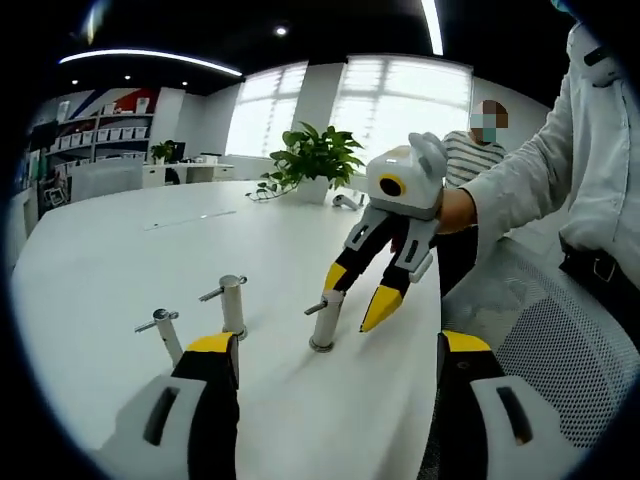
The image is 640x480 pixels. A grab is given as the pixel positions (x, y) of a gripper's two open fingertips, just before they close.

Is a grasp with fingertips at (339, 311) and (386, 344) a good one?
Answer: No

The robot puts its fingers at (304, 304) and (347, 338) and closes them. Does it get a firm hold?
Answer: Yes

